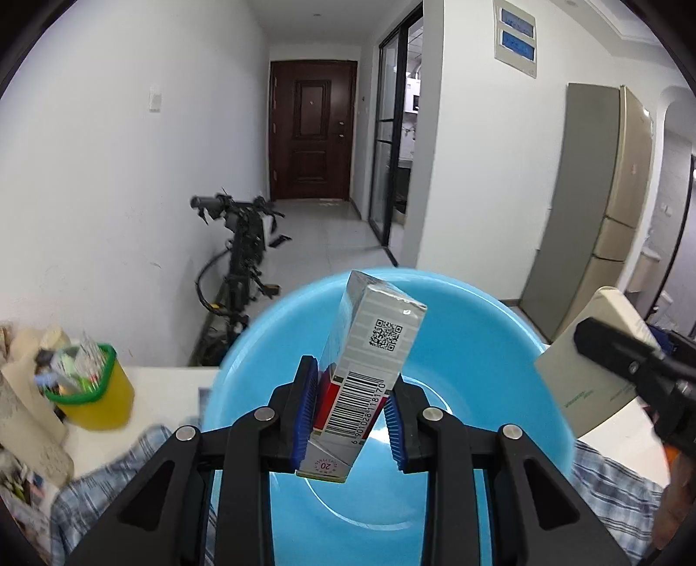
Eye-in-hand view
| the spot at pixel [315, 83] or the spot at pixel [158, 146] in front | The spot at pixel [158, 146] |
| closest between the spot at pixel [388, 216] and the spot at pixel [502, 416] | The spot at pixel [502, 416] |
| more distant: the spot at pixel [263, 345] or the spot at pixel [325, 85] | The spot at pixel [325, 85] |
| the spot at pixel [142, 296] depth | 784 millimetres |
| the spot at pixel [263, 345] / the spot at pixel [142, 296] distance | 912 millimetres |
